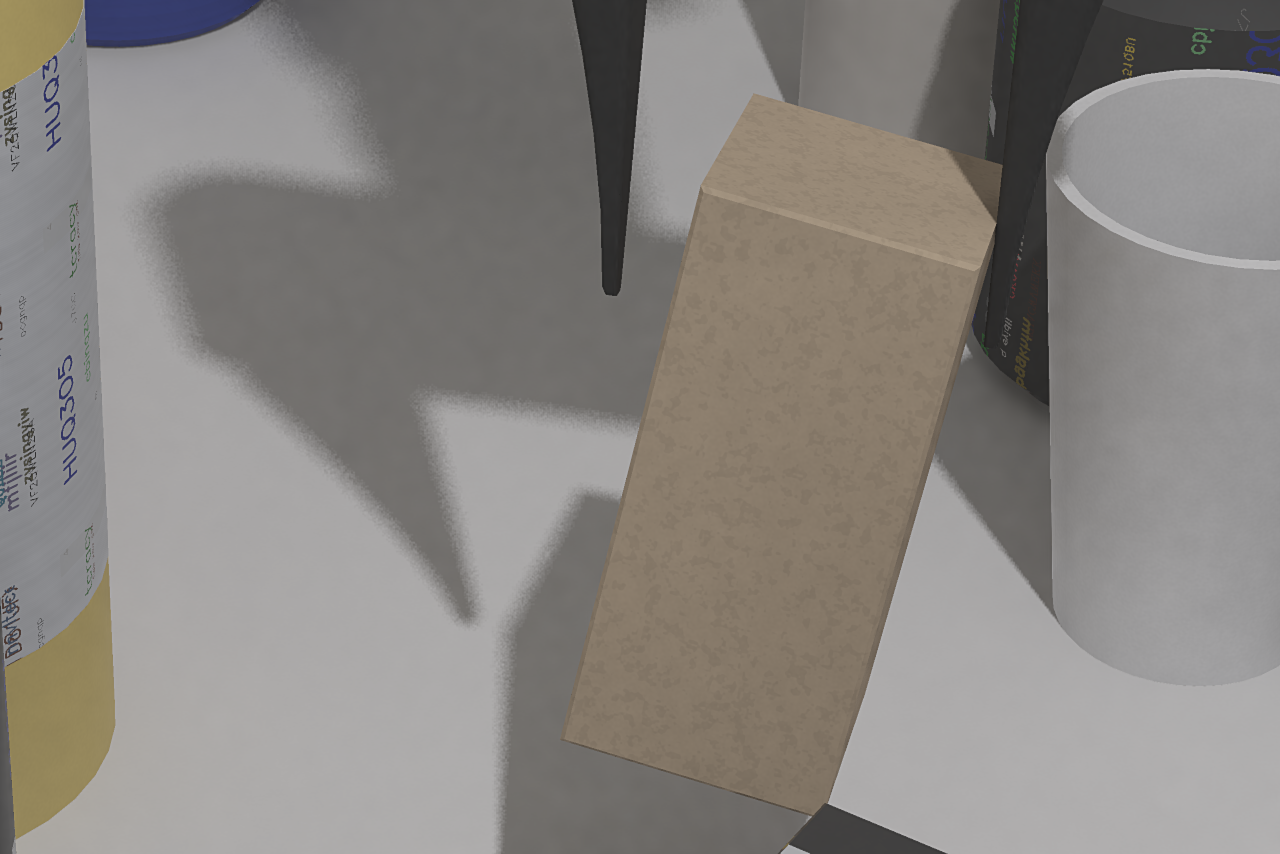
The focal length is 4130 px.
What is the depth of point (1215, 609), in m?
0.795
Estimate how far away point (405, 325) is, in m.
0.904
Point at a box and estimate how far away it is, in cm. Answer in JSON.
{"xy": [783, 452], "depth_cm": 67.6}
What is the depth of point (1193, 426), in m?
0.766
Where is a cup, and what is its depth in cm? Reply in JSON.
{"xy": [1167, 374], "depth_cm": 76.0}
